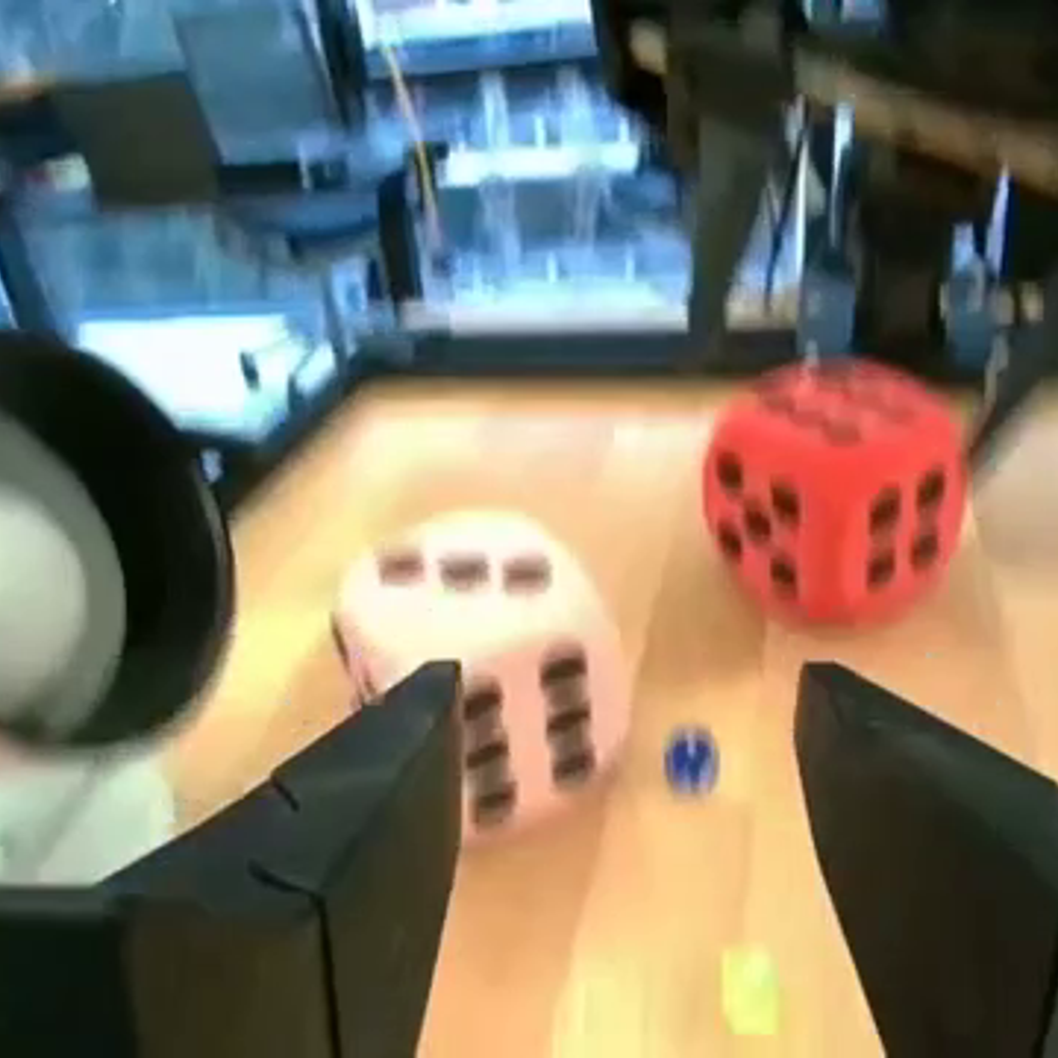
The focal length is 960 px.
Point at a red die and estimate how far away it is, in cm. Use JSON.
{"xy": [836, 445], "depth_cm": 35.6}
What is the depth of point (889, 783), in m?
0.083
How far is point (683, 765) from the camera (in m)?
0.328
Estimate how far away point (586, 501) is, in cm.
51.1
